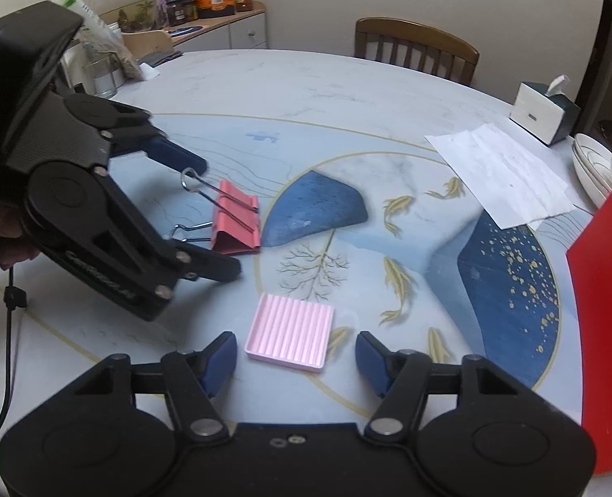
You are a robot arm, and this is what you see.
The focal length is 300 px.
Prompt: What's farther from the viewpoint: the point at (343, 28) or the point at (85, 149)?
Response: The point at (343, 28) is farther.

Prompt: How distant is the point at (472, 154) from the point at (540, 349)? Round it.
Response: I'd say 0.22 metres.

Prompt: I need to know which of the point at (341, 175) and the point at (540, 349) is farther from the camera.
Response: Probably the point at (341, 175).

Prompt: Is the point at (472, 154) nearer to the camera than the point at (280, 29), or the other way round?
Response: It's the point at (472, 154).

Prompt: depth of the point at (65, 318)
Round it.
Response: It's about 0.17 metres away.

